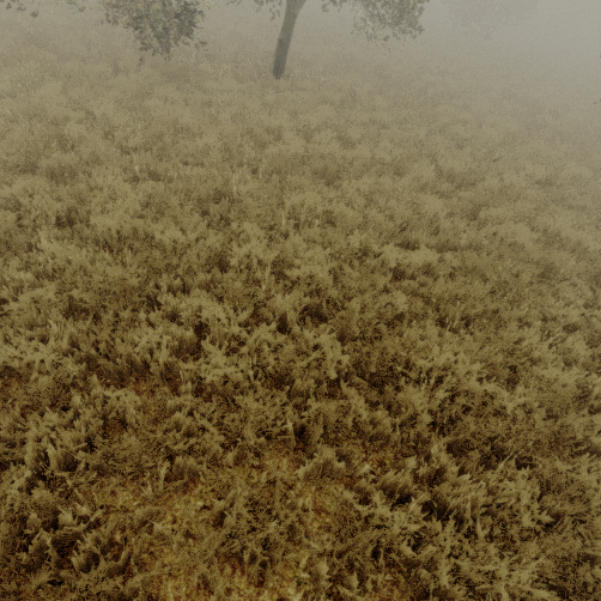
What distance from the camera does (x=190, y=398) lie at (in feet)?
11.8

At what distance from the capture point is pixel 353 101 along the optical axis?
13.0 meters

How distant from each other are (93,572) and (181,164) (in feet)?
22.0

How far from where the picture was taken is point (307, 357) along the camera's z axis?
415cm

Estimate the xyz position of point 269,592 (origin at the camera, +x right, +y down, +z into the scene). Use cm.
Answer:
(-24, 220, 276)

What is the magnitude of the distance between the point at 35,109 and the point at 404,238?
7.62 m

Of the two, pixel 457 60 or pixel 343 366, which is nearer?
pixel 343 366

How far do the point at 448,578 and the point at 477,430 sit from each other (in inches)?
59.4

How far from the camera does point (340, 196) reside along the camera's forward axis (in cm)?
753

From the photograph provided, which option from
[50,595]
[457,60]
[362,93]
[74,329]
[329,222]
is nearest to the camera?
[50,595]

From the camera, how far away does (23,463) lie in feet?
9.64

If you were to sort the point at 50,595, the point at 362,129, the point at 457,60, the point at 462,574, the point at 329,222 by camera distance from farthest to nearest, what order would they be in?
1. the point at 457,60
2. the point at 362,129
3. the point at 329,222
4. the point at 462,574
5. the point at 50,595

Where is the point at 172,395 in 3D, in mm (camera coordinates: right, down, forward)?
(-1328, 990, 3827)

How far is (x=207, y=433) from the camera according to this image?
307cm

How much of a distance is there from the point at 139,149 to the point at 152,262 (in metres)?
4.16

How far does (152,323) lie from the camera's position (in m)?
4.54

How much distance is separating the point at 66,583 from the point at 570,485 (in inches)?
164

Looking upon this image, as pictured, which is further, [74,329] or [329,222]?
[329,222]

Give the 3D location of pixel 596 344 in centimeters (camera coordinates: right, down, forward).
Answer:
(402, 62, 553)

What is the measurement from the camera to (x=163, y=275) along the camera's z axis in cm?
466

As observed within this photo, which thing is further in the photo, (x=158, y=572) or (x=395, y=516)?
(x=395, y=516)

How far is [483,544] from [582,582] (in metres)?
0.99

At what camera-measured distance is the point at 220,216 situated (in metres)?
6.53
